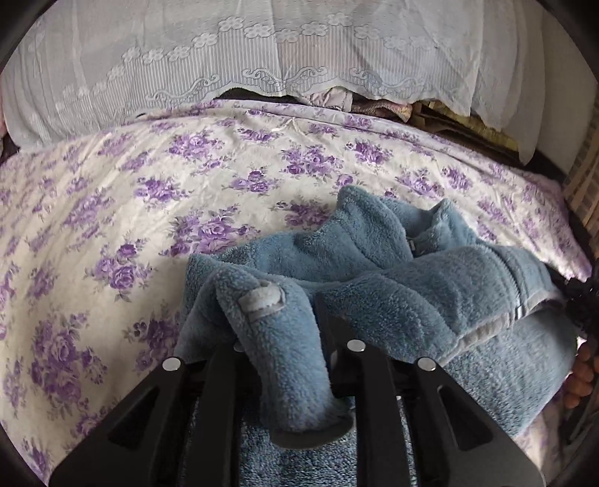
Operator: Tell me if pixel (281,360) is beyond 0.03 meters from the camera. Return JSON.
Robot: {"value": true}
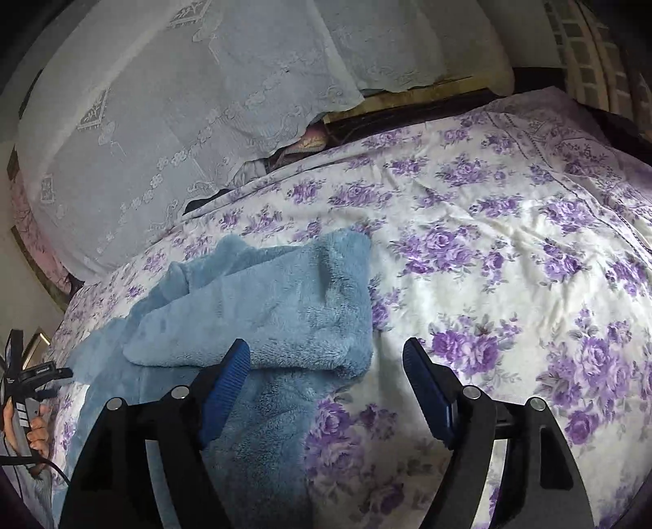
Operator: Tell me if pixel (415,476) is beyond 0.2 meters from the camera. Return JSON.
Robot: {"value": false}
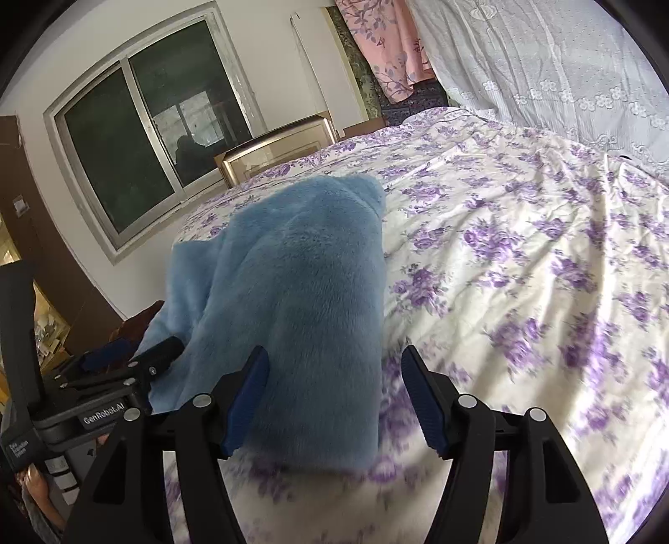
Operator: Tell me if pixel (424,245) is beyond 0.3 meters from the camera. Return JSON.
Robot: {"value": false}
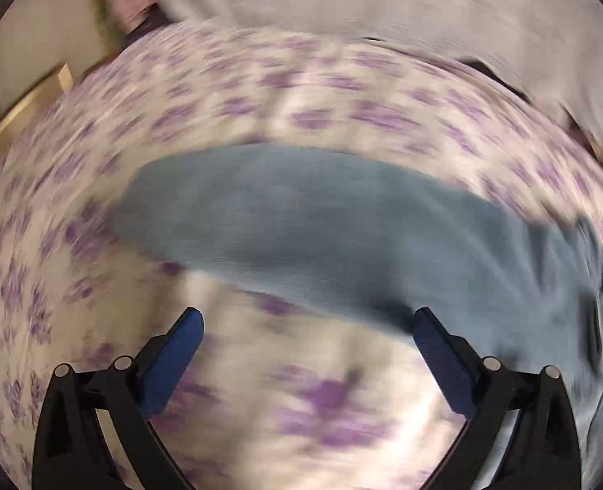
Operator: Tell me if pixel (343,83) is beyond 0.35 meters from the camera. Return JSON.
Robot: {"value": false}
